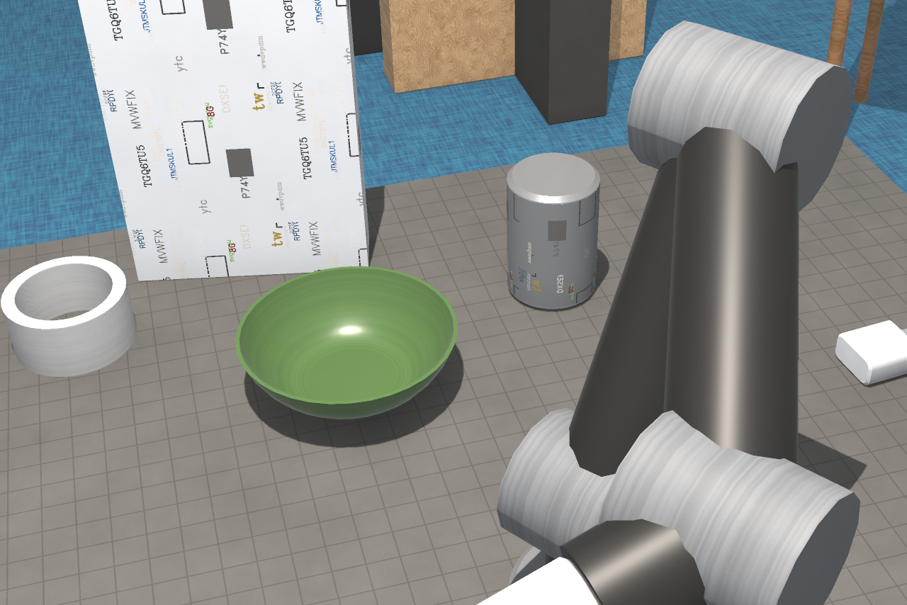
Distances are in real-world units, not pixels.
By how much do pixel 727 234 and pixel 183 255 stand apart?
0.599 metres

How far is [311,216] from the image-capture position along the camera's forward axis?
42.90 inches

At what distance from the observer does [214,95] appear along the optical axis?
1019 mm

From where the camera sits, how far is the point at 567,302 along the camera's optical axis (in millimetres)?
1065

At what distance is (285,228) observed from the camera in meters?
1.096

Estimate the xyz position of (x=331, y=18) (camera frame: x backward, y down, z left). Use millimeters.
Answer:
(-984, -215, 92)

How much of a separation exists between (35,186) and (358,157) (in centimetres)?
167.9

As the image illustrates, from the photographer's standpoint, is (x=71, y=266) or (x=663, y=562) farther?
(x=71, y=266)

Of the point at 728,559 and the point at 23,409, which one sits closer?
the point at 728,559

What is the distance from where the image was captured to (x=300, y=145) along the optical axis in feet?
3.441

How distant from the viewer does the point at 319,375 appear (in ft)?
3.307

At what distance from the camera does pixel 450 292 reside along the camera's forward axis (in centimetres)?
109.7

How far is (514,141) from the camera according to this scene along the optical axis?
2.644 metres

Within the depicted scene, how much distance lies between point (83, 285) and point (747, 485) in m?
0.678

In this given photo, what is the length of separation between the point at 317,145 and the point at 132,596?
39.0cm

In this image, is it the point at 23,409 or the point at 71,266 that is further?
the point at 71,266

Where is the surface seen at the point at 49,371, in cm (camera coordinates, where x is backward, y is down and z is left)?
(-102.0, 5.4, 31.6)
